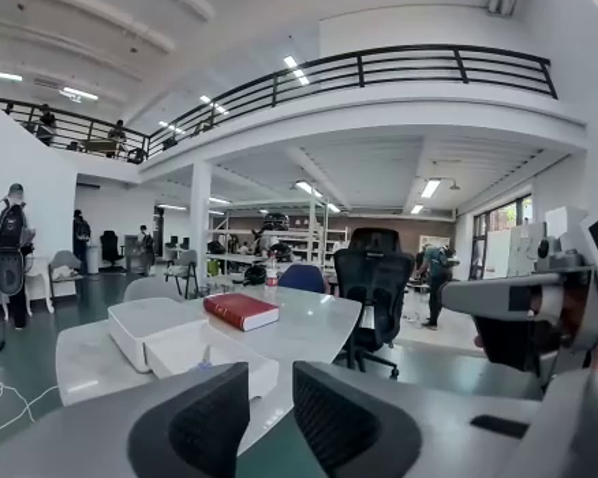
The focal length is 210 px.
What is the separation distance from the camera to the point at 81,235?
2.901 meters

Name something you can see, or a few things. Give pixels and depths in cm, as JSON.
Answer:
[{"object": "red book", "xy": [240, 309], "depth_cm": 67.3}, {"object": "box", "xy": [163, 325], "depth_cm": 39.1}]

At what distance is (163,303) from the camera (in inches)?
20.68

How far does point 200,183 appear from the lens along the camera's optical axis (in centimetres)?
316.5

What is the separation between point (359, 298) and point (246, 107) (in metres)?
3.466

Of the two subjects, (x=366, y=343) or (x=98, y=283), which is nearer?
(x=366, y=343)

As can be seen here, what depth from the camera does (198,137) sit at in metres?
3.122

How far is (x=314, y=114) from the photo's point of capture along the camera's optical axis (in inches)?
93.03

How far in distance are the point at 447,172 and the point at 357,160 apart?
173.9 cm

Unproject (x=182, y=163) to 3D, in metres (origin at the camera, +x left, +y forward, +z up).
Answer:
(2.112, 3.393, 1.462)

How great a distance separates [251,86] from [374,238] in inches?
130.52

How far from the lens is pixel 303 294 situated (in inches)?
45.65

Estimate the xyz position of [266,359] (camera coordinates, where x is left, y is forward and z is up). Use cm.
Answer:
(5.9, 35.9, -23.7)

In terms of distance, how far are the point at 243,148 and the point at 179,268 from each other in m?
2.001

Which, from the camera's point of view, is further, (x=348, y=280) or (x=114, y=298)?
(x=114, y=298)

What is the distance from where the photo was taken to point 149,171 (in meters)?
3.898

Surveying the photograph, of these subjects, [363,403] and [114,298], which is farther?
[114,298]

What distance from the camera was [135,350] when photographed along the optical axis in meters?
0.303
